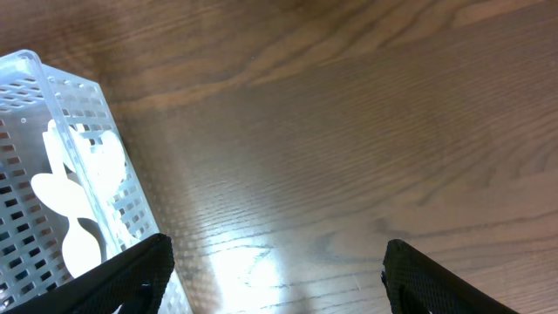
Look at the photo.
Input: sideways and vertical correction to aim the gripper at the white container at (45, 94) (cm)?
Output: left by 18.1 cm and up by 2.4 cm
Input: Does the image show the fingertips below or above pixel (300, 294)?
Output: above
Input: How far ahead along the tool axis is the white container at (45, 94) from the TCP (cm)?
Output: 14.5 cm
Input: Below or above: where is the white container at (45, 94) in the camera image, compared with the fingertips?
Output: above
